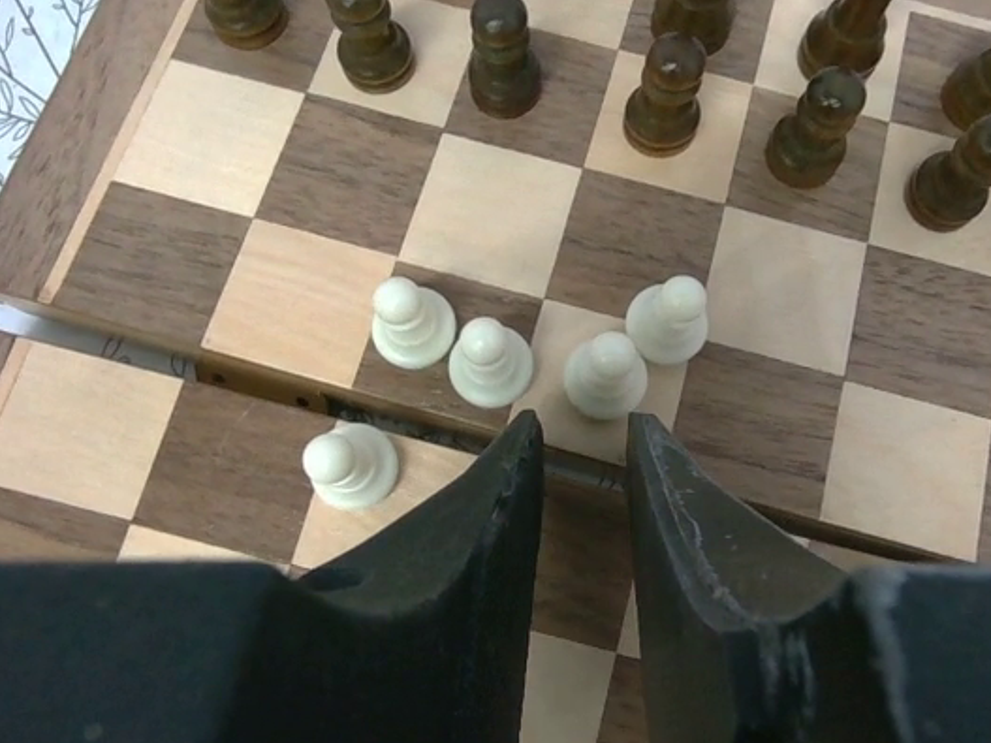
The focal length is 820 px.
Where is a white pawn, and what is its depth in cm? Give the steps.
Pixel: (668, 322)
Opposite edges: (627, 323), (705, 317)
Size in pixels = √((705 − 627)² + (323 − 317)²) = 78 px
Real size ≈ 1.5 cm
Distance from the camera = focal length × real size / size in pixels = 820 × 1.5 / 78 = 15.8 cm
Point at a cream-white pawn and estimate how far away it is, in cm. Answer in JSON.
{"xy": [346, 459], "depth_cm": 13.1}
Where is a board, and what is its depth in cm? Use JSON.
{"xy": [984, 399], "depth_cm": 16.1}
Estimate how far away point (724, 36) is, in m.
0.176
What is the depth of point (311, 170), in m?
0.167
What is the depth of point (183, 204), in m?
0.164
